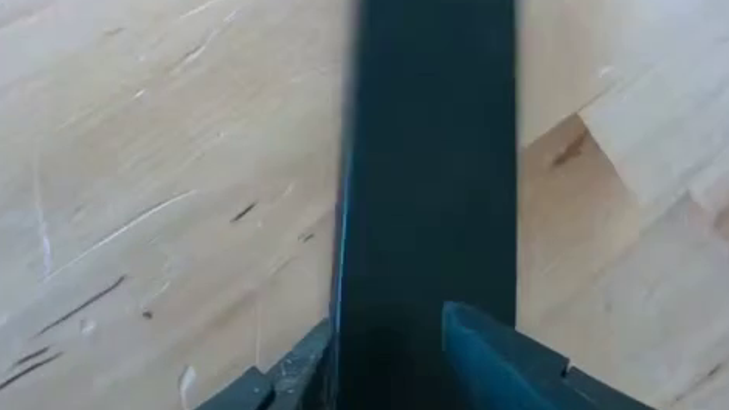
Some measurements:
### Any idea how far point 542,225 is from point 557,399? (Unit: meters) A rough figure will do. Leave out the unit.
0.10

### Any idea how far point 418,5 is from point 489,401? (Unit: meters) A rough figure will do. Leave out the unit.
0.12

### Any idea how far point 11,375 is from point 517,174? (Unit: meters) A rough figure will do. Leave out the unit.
0.14

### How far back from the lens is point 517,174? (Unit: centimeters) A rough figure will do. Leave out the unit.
15

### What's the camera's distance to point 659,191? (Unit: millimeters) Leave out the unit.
169

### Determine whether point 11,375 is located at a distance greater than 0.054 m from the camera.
yes

